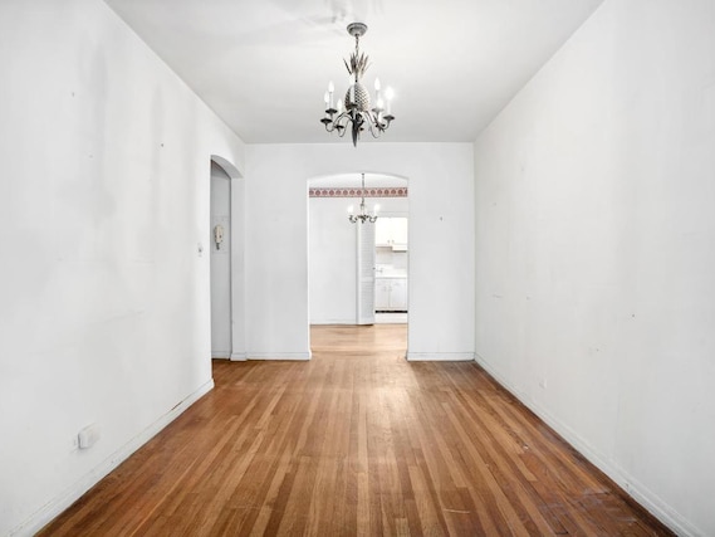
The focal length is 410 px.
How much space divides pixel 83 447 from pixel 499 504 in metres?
2.27

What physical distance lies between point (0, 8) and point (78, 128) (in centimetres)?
61

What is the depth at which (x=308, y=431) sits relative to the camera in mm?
3090

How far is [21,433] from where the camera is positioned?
1.84m

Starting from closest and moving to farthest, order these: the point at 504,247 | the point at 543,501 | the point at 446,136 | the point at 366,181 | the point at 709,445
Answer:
the point at 709,445, the point at 543,501, the point at 504,247, the point at 446,136, the point at 366,181

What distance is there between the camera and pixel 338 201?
337 inches

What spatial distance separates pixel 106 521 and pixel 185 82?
3318 mm

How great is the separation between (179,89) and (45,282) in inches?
86.3

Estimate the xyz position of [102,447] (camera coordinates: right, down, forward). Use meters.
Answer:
(-1.53, 1.07, 2.42)

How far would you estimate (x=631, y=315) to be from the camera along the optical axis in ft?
7.36

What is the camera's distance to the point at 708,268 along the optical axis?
174 centimetres

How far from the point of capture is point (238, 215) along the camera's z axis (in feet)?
17.9

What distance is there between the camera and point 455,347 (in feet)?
17.8

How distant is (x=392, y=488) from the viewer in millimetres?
2298

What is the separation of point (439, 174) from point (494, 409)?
3107mm

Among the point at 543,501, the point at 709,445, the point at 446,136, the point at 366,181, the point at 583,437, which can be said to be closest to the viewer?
the point at 709,445

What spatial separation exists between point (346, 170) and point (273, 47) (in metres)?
2.52

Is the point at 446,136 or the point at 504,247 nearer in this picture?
the point at 504,247

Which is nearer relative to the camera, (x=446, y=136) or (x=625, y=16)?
(x=625, y=16)

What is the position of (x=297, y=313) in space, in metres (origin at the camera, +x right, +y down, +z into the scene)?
(-0.82, 0.61, 5.48)

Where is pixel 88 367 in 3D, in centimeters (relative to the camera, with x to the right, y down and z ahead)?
(-154, 57, 231)

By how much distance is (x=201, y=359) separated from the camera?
3.93 metres

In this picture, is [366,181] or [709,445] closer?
[709,445]
